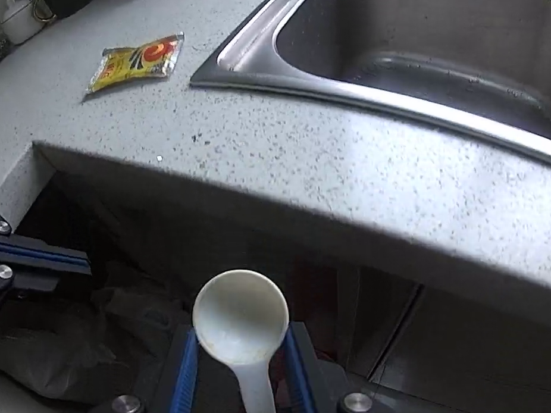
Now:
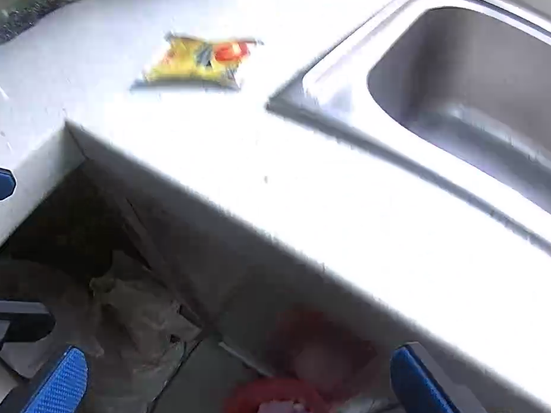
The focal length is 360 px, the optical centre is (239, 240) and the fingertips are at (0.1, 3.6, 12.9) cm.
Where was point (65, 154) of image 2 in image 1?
[37, 169]
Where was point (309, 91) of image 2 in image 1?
[224, 63]
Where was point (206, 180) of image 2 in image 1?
[157, 155]
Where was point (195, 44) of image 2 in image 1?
[127, 52]
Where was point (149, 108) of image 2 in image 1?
[98, 112]
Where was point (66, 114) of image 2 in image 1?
[32, 136]
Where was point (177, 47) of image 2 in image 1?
[114, 59]
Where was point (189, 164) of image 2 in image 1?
[135, 143]
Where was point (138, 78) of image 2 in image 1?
[85, 92]
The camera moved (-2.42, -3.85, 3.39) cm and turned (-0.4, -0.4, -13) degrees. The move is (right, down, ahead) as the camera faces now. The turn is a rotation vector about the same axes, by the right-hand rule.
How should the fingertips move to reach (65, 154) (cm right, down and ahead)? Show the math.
Same point in image 1: (37, 169)
Lens distortion: too large to triangulate
Estimated depth ≈ 25.5 cm
Right of the camera ≈ -13.8 cm
Down from the camera ≈ -6.8 cm
Offset = (right, down, depth) - fingertips = (-13.8, -6.8, 25.5) - (0.1, 3.6, 12.9) = (-13.9, -10.4, 12.6) cm
Between the fingers? no
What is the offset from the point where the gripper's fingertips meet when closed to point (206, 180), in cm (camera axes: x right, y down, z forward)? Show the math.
Same point in image 1: (157, 155)
Lens distortion: too large to triangulate
Estimated depth ≈ 19.0 cm
Right of the camera = (x - centre x) * depth / focal length = (206 - 239) * 19.0 / 360 = -1.7 cm
Down from the camera = (y - centre y) * depth / focal length = (180 - 240) * 19.0 / 360 = -3.2 cm
Offset = (right, down, depth) - fingertips = (-1.7, -3.2, 19.0) - (0.1, 3.6, 12.9) = (-1.8, -6.8, 6.1) cm
Between the fingers? no
